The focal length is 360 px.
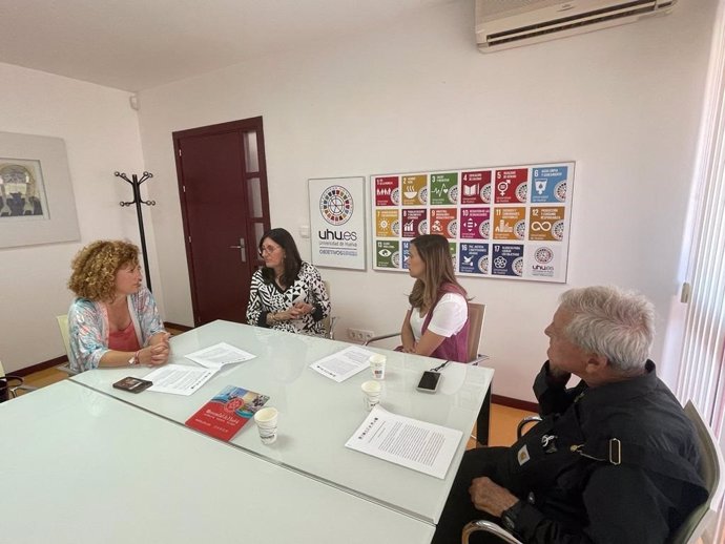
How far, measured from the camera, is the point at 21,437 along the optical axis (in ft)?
3.83

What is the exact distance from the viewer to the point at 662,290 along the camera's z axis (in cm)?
209

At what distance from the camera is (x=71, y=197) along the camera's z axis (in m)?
3.43

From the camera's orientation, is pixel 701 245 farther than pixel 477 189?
No

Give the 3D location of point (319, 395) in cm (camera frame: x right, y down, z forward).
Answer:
(-16, 47, 138)

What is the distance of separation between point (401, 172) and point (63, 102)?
10.7 feet

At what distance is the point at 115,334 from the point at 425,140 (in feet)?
7.36

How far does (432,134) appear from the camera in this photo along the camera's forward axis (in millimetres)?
2527

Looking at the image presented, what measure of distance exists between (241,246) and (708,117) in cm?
348

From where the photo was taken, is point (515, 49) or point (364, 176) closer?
point (515, 49)

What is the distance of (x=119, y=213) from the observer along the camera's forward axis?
3854 millimetres

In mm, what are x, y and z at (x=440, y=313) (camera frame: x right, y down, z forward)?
(378, 201, 1732)

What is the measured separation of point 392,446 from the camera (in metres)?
1.07

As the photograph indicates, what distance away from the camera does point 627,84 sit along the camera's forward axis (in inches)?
78.5

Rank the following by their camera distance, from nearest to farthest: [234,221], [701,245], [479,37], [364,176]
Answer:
[701,245] → [479,37] → [364,176] → [234,221]

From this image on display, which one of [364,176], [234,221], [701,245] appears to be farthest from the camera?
[234,221]

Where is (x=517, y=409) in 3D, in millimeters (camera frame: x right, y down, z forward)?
(1120, 991, 2590)

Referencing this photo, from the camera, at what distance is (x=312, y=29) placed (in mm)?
2588

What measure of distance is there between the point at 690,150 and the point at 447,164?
1315mm

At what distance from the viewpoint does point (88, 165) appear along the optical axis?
356 centimetres

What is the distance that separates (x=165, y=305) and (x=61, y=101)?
2.25m

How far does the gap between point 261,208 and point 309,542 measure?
3.03 m

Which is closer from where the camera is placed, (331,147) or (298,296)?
(298,296)
